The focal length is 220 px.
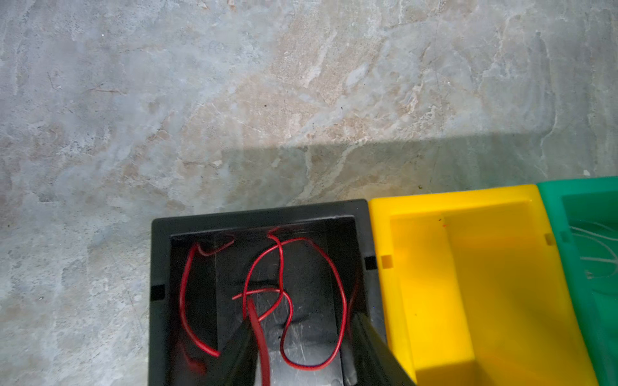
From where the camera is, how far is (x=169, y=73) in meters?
0.214

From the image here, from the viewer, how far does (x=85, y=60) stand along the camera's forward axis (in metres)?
0.207

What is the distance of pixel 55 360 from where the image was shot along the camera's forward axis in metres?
0.162

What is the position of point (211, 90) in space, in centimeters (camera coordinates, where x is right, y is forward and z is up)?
(-9.2, 21.6, 10.1)

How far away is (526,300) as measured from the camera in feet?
0.475

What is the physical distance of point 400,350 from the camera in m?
0.114

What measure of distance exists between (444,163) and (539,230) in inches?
4.15

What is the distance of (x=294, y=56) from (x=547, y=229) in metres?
0.250

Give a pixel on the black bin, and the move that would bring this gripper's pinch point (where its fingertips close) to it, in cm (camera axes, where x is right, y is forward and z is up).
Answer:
(254,215), offset (-2.7, 2.6, 4.2)

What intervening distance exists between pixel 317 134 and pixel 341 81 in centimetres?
6.5

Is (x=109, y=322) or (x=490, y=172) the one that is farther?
(x=490, y=172)

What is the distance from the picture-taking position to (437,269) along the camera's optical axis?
20.3 centimetres

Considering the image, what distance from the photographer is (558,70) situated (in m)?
0.271

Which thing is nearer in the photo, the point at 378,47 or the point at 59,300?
the point at 59,300

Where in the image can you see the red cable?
(282, 267)

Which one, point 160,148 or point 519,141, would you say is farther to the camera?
point 519,141

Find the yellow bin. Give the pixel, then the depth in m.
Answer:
[453,197], 0.136 m

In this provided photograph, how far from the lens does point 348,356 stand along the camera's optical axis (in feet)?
0.512

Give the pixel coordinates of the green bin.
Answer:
(575, 187)

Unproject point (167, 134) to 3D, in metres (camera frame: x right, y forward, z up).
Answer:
(-0.128, 0.202, 0.056)

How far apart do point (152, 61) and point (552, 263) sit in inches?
14.01

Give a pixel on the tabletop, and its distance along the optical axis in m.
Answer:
(234, 100), 0.216 m
